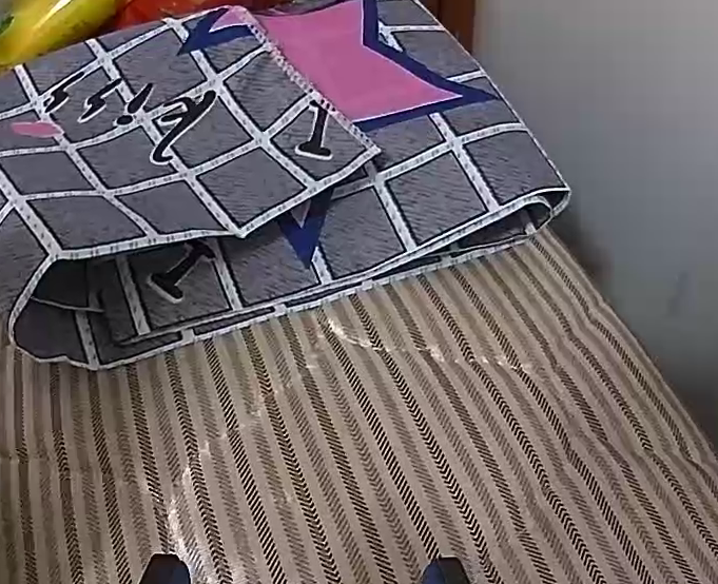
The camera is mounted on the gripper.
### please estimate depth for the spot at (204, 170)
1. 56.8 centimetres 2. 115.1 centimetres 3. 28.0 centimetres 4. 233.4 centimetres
3.

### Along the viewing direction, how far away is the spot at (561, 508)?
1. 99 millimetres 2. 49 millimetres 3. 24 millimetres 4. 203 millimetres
4.

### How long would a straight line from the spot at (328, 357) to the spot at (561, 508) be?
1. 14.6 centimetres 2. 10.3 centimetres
2.

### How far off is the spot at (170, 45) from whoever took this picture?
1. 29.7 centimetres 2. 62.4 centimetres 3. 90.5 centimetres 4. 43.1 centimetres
1.

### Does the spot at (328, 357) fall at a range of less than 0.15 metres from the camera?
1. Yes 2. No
2.

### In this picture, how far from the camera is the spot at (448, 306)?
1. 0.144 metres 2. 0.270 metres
2.

